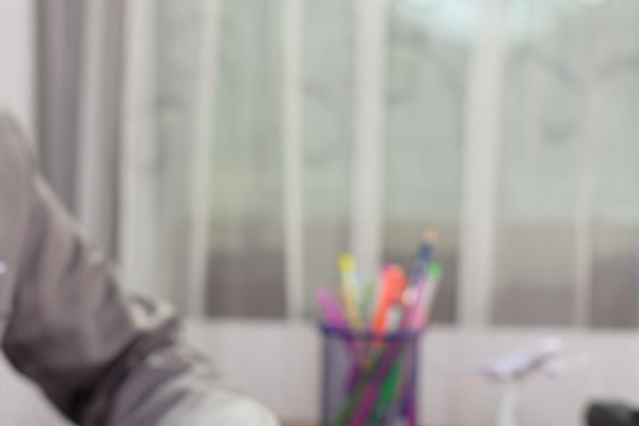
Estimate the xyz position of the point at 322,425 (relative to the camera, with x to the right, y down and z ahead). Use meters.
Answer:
(0.00, 0.22, 1.34)

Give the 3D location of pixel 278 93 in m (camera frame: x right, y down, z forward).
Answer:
(-0.05, -0.15, 1.60)

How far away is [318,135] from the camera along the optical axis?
1.59m

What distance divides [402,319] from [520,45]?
0.39 metres

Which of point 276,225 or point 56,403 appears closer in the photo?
point 56,403

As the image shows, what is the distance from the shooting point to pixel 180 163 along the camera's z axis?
1611 mm

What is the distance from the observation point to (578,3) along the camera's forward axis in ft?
5.01

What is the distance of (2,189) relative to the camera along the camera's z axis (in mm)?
1215

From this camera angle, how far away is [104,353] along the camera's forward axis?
126 centimetres

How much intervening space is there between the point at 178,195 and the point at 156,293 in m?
0.13

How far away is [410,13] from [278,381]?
473 millimetres

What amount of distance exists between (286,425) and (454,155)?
381mm

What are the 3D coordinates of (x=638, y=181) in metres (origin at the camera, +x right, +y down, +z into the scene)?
(0.37, -0.04, 1.53)

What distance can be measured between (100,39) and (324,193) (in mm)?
344

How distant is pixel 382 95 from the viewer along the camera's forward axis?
157 cm

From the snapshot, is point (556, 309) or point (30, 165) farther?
point (556, 309)

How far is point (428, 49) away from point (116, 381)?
0.58 metres

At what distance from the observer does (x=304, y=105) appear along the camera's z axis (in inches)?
62.5

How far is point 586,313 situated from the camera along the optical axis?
1.52 metres

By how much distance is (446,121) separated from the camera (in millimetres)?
1567
